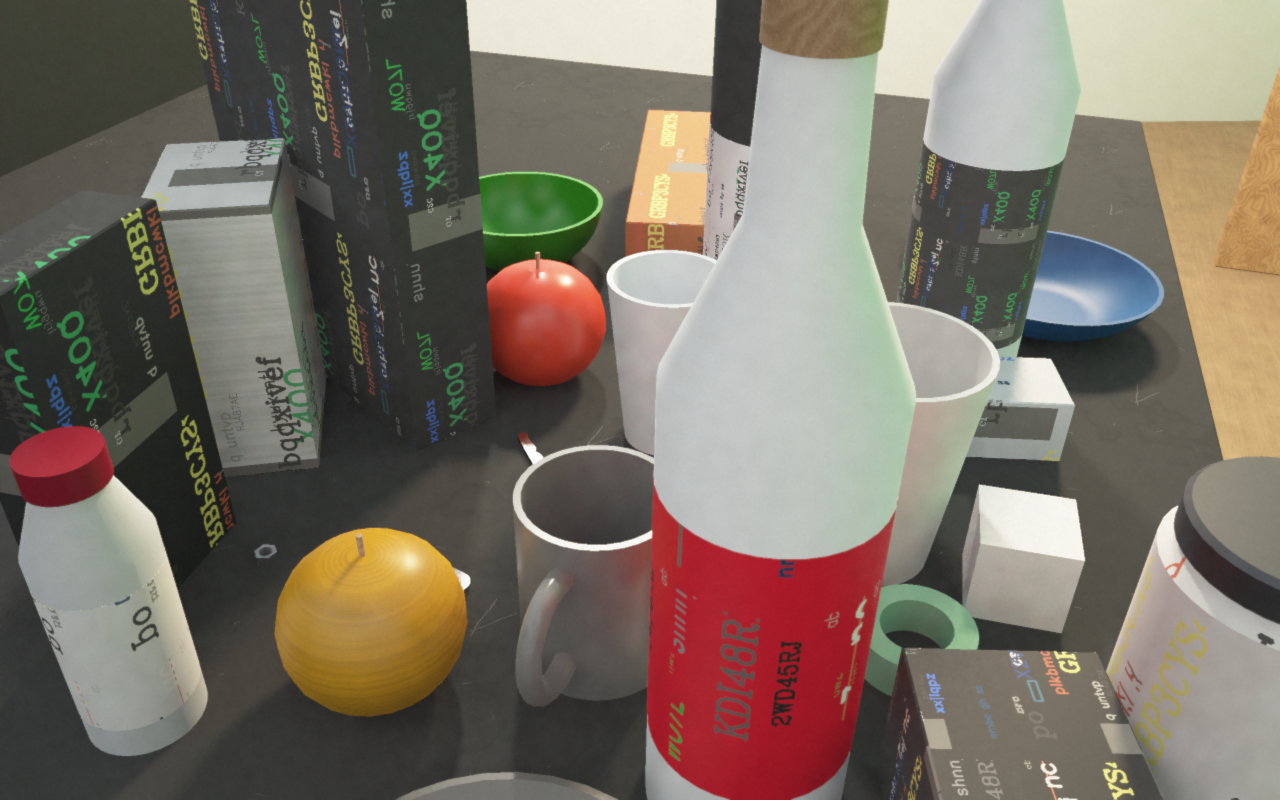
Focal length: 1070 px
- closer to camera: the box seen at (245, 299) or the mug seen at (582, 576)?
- The mug.
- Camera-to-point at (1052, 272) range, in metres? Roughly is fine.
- Roughly 0.78 m.
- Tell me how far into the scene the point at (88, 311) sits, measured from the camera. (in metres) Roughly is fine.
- Roughly 0.42 m.
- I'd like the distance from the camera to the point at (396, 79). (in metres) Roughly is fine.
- Roughly 0.49 m.
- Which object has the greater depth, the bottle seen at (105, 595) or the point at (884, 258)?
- The point at (884, 258).
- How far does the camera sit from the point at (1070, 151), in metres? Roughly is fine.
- Roughly 1.02 m.
